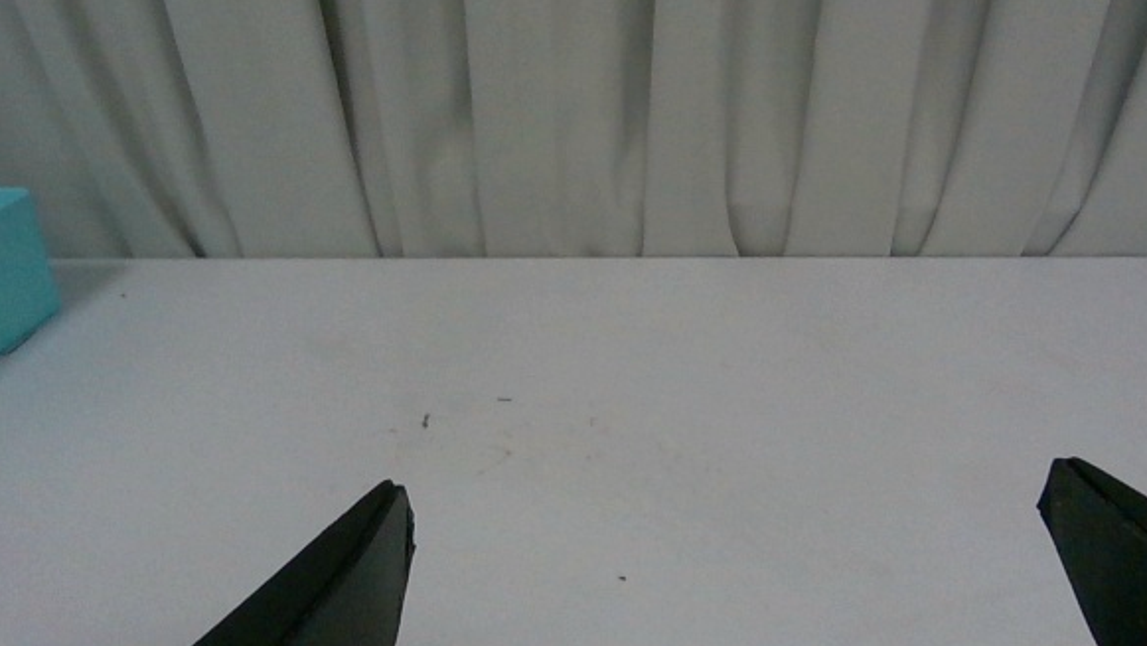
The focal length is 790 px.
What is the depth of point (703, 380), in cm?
56.5
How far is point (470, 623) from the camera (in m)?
0.39
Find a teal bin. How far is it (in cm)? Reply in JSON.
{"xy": [26, 289], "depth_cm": 58.3}
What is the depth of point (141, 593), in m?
0.41
